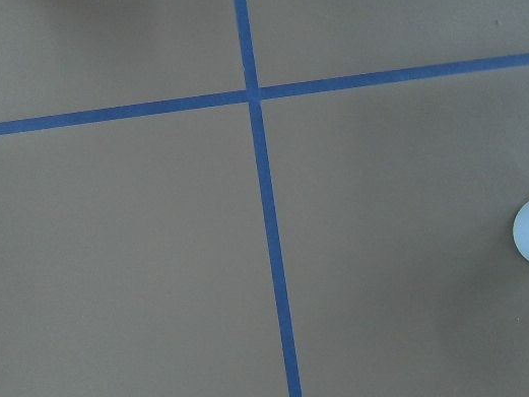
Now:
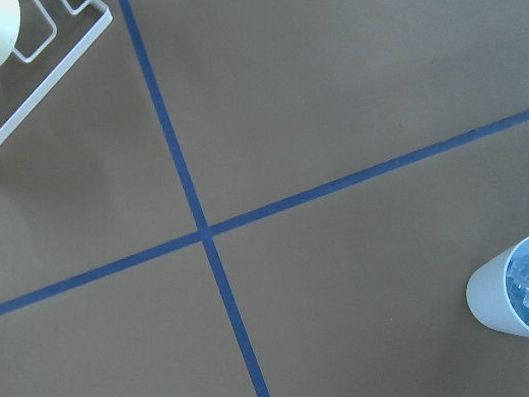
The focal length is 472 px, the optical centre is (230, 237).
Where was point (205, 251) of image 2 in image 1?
[249, 114]
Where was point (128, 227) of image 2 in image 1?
[170, 68]
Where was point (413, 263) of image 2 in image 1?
[468, 177]
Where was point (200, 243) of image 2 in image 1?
[246, 104]
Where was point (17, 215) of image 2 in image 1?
[47, 26]
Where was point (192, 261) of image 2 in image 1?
[233, 121]
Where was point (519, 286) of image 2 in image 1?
out of view
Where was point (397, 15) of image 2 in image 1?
out of view
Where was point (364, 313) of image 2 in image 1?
[403, 217]
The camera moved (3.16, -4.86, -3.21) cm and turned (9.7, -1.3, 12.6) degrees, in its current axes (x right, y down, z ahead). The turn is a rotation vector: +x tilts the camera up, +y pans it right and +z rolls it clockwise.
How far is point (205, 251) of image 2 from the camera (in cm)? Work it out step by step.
Match in image 1: (249, 114)
Lens distortion: small
Corrected for the turn = (249, 114) rotated by (-9.7, 1.3, -12.6) degrees = (241, 194)
Shift in y = 194 - 251 = -57 px
Pixels from centre = 194 - 237 = -43 px
Depth = (focal length * move down - pixels from centre * move ahead) / shift = (472 * (-4.86) - (-43) * (-3.21)) / (-57) = (-2293.92 - 138.03) / (-57) = -2431.95 / (-57) = 42.7 cm
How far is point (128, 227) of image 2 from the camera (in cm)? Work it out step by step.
Match in image 1: (170, 68)
Lens distortion: small
Corrected for the turn = (170, 68) rotated by (-9.7, 1.3, -12.6) degrees = (158, 169)
Shift in y = 169 - 227 = -58 px
Pixels from centre = 169 - 237 = -68 px
Depth = (focal length * move down - pixels from centre * move ahead) / shift = (472 * (-4.86) - (-68) * (-3.21)) / (-58) = (-2293.92 - 218.28) / (-58) = -2512.2 / (-58) = 43.3 cm
